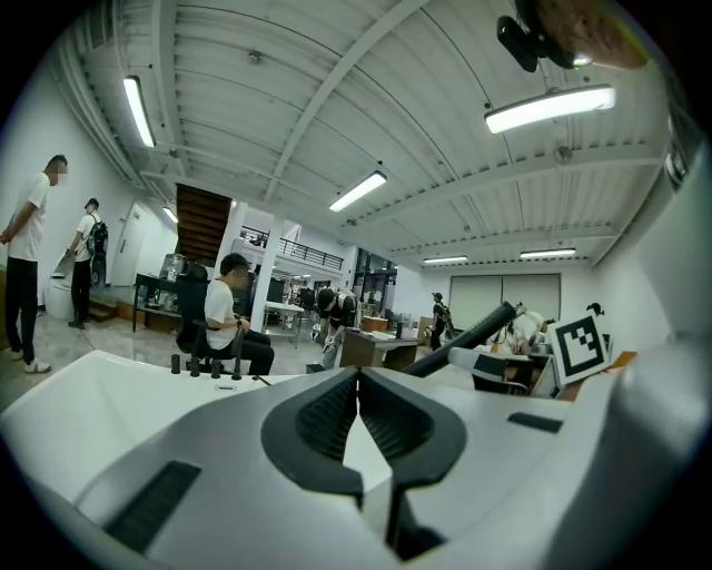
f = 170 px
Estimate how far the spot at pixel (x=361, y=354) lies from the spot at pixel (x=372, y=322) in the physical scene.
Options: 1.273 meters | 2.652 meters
2.652 meters

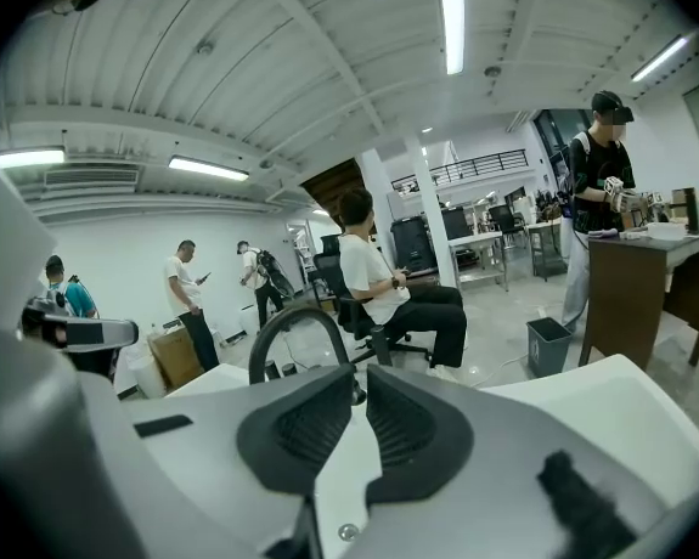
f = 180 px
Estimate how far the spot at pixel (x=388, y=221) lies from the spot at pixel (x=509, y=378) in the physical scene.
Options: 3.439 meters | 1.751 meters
3.439 meters

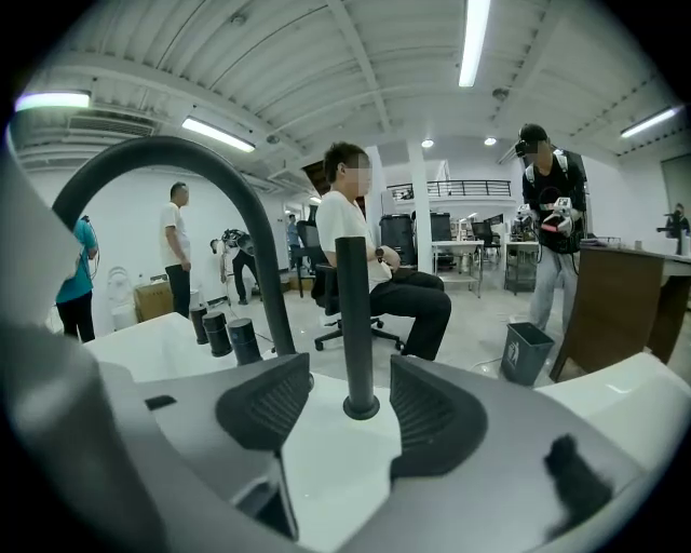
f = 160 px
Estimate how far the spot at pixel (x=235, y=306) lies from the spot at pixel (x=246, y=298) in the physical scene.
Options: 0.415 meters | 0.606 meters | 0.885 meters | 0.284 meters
0.284 meters

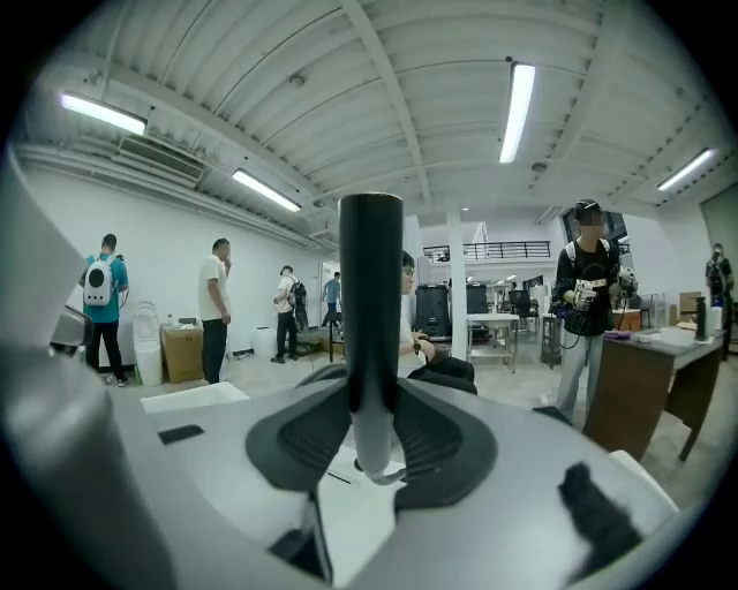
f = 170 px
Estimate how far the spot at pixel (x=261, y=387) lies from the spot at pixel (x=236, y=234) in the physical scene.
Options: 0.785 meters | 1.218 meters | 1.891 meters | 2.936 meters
2.936 meters

